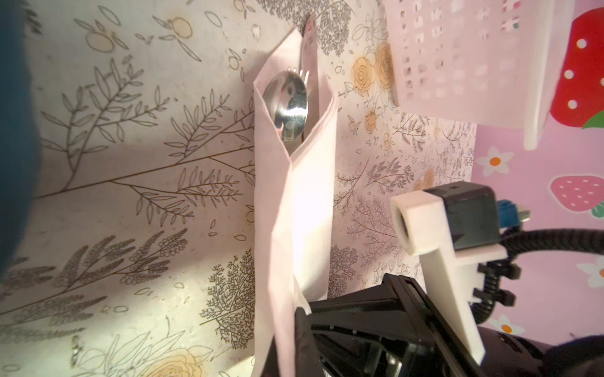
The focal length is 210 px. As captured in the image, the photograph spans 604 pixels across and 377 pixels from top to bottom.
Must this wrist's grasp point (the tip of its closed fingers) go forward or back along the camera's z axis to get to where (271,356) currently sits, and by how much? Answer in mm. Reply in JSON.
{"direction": "back", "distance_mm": 27}

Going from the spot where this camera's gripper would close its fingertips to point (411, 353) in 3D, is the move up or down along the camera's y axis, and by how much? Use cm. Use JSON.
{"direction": "down", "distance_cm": 3.2}

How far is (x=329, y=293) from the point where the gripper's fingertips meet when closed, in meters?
0.112

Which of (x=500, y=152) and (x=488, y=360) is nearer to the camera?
(x=488, y=360)

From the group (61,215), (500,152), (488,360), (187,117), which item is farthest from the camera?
(500,152)

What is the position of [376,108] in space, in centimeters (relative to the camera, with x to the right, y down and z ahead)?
(8.1, -8.2, 20.6)

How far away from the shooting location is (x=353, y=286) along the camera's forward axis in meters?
0.220

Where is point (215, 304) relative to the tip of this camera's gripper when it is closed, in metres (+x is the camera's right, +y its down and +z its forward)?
(-0.046, 0.009, 0.032)

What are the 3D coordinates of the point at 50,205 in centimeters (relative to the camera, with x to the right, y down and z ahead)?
(-9.2, 0.2, 8.0)

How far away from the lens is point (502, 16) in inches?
4.97

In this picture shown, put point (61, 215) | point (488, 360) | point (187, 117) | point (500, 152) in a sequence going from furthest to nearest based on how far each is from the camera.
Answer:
point (500, 152)
point (488, 360)
point (187, 117)
point (61, 215)

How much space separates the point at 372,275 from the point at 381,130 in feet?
0.493

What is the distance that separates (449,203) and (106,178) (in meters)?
0.165

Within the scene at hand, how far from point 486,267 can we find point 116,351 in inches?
8.07

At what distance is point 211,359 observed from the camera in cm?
12.9

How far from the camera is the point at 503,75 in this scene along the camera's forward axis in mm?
138

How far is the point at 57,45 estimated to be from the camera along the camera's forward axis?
7.6 cm

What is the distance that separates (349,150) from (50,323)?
0.199 metres

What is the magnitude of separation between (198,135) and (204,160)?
0.012 metres

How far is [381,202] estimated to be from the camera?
23.5 centimetres

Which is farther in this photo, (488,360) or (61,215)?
(488,360)

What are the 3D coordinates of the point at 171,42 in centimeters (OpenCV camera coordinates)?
(-5.6, -6.7, 9.7)

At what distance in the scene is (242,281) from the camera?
136mm

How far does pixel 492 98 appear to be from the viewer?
0.149 metres

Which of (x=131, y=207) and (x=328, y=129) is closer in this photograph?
(x=131, y=207)

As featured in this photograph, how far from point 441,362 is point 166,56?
0.205 meters

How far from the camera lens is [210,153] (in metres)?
0.114
